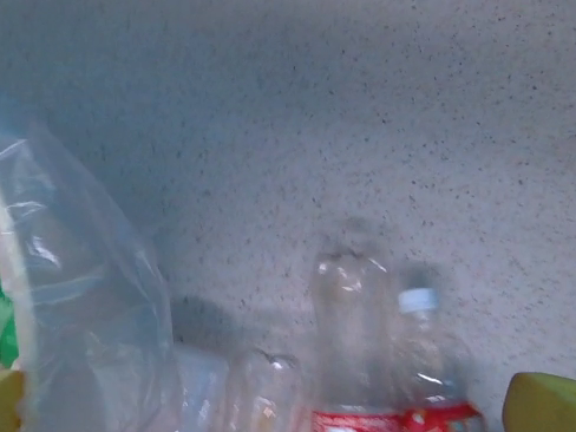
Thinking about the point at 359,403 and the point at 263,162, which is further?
the point at 263,162

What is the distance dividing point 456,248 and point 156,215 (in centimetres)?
25.8

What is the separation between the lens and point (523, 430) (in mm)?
88

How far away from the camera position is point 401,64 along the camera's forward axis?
44.9cm

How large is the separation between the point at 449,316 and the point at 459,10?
0.304 meters

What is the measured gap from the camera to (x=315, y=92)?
436 mm

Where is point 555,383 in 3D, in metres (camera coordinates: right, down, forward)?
(0.048, 0.030, 0.084)

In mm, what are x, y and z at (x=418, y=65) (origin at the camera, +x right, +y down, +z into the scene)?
(124, -144, 449)

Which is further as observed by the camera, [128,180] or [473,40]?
[473,40]

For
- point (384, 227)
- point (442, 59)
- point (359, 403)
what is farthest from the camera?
point (442, 59)

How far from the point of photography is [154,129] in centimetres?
41.9

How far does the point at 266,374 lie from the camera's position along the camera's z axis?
1.181ft

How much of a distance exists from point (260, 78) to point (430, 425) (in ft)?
1.059

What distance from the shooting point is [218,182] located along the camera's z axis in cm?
40.6

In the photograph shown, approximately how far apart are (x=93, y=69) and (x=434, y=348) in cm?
39.6

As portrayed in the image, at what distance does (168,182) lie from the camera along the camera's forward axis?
404 mm

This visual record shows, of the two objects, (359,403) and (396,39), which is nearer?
(359,403)

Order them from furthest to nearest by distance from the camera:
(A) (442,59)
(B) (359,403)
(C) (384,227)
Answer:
(A) (442,59) → (C) (384,227) → (B) (359,403)

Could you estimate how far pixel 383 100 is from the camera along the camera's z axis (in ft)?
1.432

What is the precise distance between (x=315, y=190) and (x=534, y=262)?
0.635 ft

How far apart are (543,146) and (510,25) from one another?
13.2 cm

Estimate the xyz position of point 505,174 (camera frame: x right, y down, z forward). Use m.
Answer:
(0.193, -0.037, 0.419)

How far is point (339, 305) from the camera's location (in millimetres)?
379
